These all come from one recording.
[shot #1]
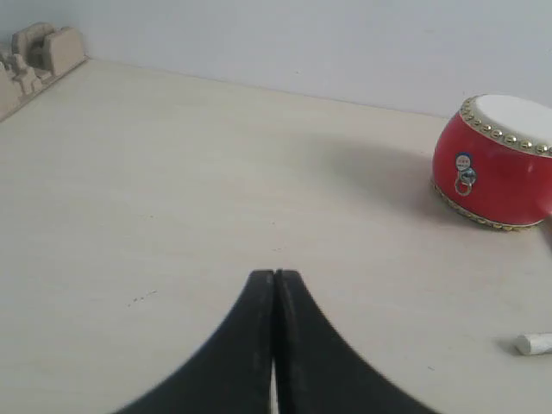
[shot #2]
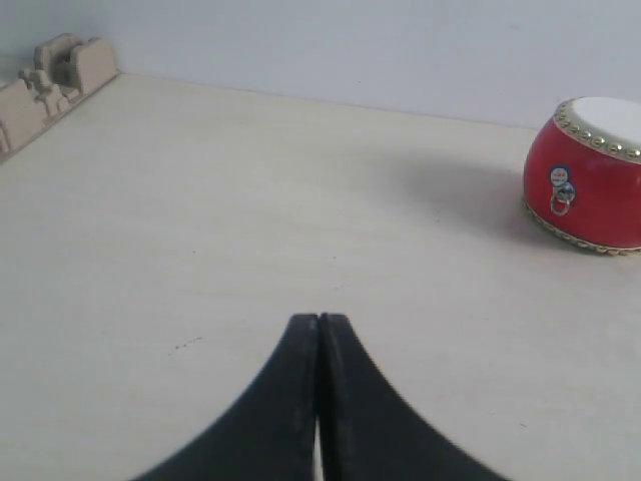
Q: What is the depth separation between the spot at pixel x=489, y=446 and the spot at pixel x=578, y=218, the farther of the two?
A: roughly 0.139 m
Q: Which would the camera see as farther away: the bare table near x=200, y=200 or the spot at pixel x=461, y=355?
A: the bare table near x=200, y=200
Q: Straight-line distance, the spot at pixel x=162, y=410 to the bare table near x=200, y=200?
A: roughly 0.212 m
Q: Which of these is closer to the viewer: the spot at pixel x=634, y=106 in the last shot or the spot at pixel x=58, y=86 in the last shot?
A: the spot at pixel x=634, y=106 in the last shot
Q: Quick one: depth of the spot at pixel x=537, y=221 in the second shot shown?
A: roughly 0.472 m
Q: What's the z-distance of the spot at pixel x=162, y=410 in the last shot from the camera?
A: roughly 0.283 m
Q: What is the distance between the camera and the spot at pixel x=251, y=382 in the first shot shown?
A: roughly 0.066 m
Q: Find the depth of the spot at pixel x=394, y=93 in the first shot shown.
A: roughly 0.641 m
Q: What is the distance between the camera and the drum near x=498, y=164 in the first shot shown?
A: roughly 0.403 m
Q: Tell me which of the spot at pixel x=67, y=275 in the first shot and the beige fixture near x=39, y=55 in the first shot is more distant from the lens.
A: the beige fixture near x=39, y=55 in the first shot
